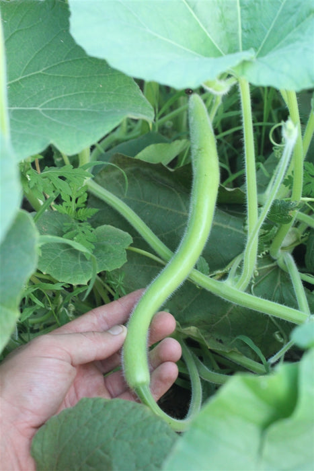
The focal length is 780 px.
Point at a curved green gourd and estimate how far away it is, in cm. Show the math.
Position in the image: (179, 258)
Edge pixels: (139, 395), (201, 99)
Apparent span = √((201 − 139)² + (395 − 99)²) = 302 px
Physical span ≈ 23.0 cm
Depth = focal length × physical span / apparent span = 780 × 23.0 / 302 = 59.4 cm
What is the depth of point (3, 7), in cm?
64.6
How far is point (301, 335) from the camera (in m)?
0.455
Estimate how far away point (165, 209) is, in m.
0.726
